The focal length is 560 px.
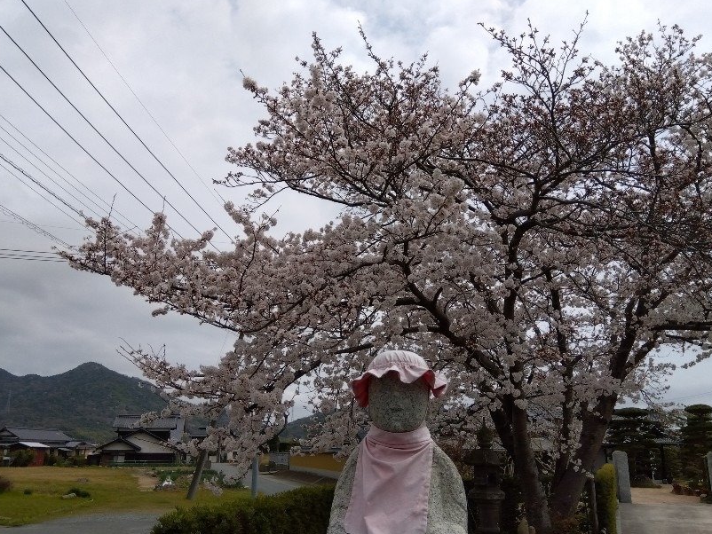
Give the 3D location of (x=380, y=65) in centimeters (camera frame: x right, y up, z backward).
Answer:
(30, 248, -692)

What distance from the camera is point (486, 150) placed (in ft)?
23.7

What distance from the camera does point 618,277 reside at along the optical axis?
8772 millimetres

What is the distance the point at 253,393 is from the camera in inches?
225

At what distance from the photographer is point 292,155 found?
716 cm

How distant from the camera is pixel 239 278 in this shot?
6.51m

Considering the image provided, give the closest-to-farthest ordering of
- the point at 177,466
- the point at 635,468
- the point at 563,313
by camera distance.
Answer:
the point at 563,313
the point at 635,468
the point at 177,466

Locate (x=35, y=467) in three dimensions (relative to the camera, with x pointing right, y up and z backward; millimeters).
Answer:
(-21494, -13438, -37490)

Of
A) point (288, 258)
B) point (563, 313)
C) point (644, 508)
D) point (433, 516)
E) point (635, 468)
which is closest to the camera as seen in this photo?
point (433, 516)

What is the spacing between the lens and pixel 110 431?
73.9 metres

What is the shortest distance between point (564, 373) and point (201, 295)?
5.11 meters

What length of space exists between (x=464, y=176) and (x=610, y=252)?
7.28 feet

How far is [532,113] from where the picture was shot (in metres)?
6.62

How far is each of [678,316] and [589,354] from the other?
4.04ft

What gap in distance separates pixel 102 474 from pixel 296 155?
3126 cm

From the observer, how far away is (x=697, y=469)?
20.2 metres

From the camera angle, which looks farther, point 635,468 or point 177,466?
point 177,466

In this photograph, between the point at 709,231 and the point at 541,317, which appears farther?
the point at 541,317

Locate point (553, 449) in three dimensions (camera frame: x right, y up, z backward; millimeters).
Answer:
(3009, -2780, -8612)

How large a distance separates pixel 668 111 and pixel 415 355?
487 cm

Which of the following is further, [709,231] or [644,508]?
[644,508]

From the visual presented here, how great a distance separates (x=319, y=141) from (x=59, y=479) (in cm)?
2683

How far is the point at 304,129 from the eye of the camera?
20.1ft
